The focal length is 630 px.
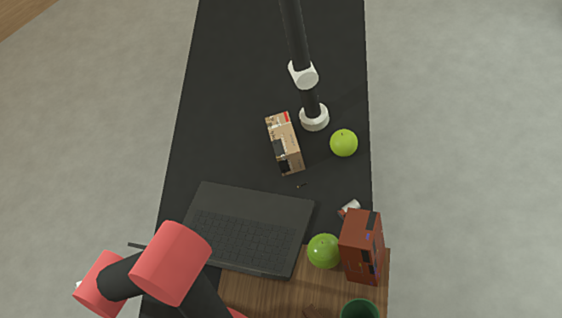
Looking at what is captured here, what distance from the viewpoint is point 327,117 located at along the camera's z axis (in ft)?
5.443

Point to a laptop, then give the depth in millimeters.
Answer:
(249, 228), 1518 millimeters

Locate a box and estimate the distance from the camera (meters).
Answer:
(284, 143), 1.564 meters

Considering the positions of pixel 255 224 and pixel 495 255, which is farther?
pixel 495 255

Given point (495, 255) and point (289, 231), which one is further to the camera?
point (495, 255)

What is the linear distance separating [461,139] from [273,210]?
1.103 metres

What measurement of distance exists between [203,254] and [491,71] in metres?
1.904

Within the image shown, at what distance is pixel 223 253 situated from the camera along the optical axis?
1492mm

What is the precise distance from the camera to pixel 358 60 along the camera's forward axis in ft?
5.867

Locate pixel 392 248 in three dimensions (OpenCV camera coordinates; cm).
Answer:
(37.8, 30.4, 217.2)

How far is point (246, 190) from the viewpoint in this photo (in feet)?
5.201

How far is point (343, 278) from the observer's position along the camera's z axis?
1410mm

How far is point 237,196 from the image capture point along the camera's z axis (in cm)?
158.0

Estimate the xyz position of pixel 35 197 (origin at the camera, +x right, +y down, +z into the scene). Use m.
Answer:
(-1.025, 0.160, 2.626)

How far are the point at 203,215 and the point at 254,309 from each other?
28.1cm

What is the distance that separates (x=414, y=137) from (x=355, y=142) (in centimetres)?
91.5

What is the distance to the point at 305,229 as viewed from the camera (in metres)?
1.487

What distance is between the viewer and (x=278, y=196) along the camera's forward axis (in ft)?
5.105

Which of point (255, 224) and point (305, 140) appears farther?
point (305, 140)
